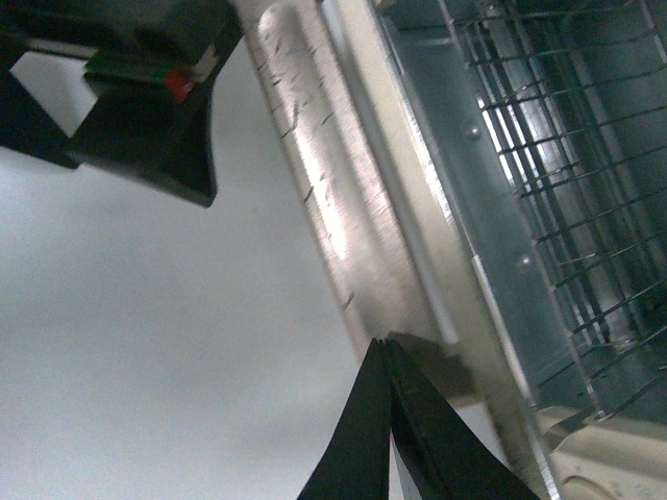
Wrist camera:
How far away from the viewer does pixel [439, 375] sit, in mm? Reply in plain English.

From where the picture was taken, pixel [439, 375] is about 98 millimetres away.

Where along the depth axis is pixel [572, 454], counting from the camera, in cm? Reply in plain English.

Pixel [572, 454] lies at roughly 20.6 centimetres from the camera.

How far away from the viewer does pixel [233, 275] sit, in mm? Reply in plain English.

From the viewpoint of this photo, pixel [233, 275] is 246 millimetres away.

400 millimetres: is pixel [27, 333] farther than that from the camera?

no

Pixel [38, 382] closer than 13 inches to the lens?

yes

